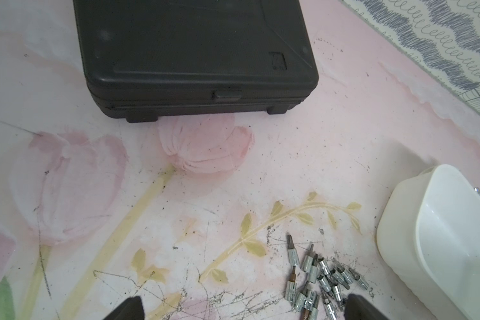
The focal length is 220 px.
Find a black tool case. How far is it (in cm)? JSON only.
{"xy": [174, 56], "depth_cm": 18.4}
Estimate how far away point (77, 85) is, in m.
0.211
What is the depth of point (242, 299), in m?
0.232
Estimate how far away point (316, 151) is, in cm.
30.6
